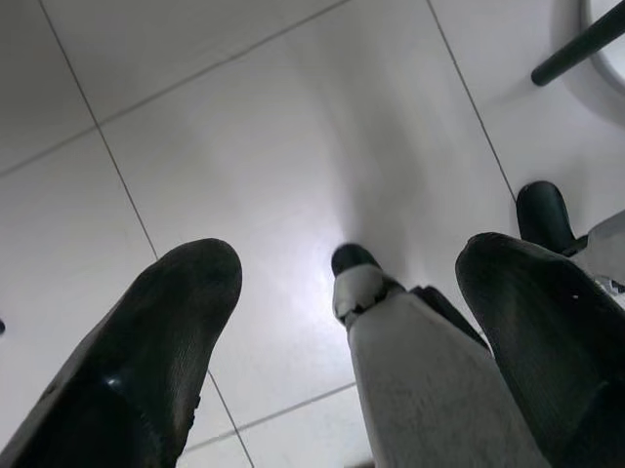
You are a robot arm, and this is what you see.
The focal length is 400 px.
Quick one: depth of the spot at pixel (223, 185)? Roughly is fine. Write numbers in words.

Six hundred thirty-nine millimetres

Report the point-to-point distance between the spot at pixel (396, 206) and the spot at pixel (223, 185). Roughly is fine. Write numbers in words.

Two hundred seventy-eight millimetres

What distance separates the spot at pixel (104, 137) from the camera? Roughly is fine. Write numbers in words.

Six hundred forty-eight millimetres

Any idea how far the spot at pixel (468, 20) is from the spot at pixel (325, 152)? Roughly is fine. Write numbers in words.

Two hundred ninety-four millimetres

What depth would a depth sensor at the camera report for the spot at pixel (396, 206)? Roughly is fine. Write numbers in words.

Six hundred twenty millimetres

